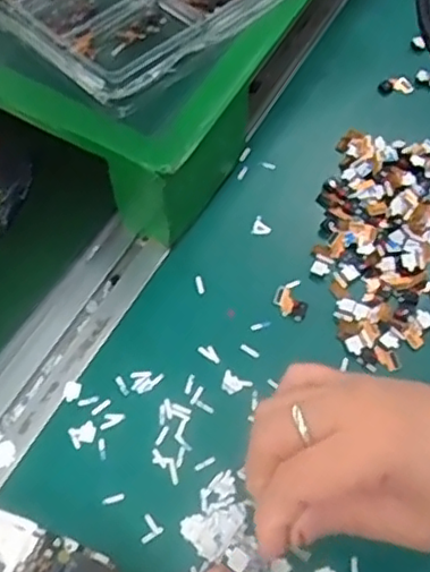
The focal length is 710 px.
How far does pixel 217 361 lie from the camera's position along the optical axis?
0.41 m

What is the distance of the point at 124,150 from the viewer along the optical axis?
37.0 cm

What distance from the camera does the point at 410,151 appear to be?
0.47 m

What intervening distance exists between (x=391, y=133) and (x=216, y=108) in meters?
0.18

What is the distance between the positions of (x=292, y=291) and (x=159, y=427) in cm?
11.3

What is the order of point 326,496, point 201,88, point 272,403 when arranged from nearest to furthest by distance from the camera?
point 326,496 → point 272,403 → point 201,88

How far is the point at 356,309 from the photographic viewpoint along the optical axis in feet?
1.37

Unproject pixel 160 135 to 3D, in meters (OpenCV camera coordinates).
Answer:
(-0.029, -0.081, 0.376)

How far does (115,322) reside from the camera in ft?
1.36

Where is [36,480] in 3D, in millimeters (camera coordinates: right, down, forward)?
(-93, 102, 375)

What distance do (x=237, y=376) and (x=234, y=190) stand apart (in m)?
0.13

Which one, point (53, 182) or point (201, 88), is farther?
point (53, 182)

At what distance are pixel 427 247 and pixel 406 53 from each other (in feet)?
0.59

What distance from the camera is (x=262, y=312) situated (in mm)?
424

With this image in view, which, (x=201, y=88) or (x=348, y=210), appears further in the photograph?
(x=348, y=210)

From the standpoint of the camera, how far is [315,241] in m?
0.44

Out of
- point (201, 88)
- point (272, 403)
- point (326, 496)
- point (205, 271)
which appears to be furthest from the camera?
point (205, 271)

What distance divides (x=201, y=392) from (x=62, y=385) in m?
0.08

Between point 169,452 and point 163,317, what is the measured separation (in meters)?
0.08

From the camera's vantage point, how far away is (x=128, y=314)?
417 mm

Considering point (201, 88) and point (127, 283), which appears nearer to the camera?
point (201, 88)

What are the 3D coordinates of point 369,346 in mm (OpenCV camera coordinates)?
(89, 34, 407)

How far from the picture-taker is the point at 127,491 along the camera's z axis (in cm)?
37.5
